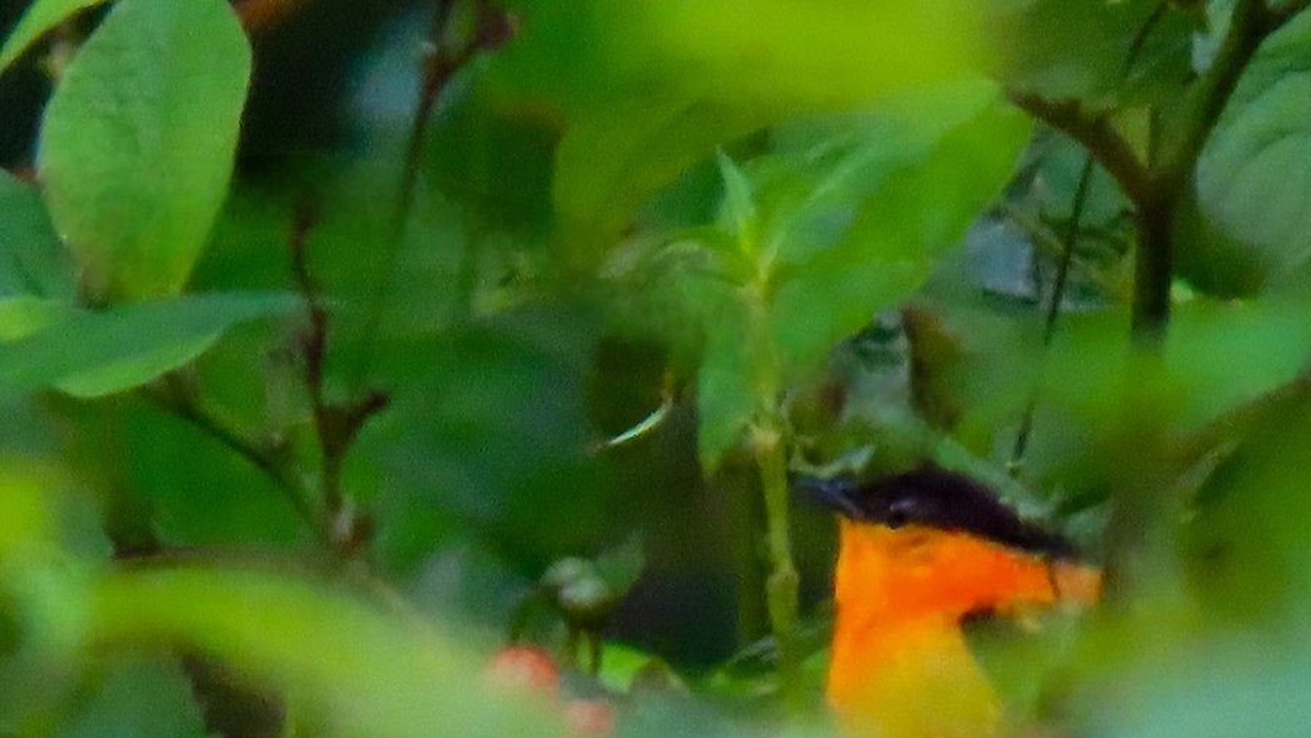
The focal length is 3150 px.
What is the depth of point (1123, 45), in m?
0.410
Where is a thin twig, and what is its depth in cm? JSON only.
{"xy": [323, 409], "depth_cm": 38.7}
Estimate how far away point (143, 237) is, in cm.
38.1
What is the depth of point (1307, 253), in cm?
46.1
